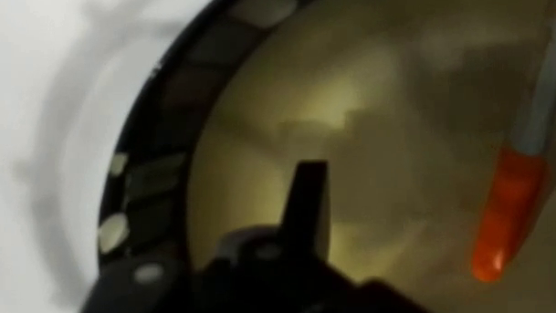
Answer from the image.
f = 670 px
| measured depth of the surface at <301, 145> | 203 mm |
| pixel of the bowl | <395, 80> |
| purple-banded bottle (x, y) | no purple-banded bottle in this image |
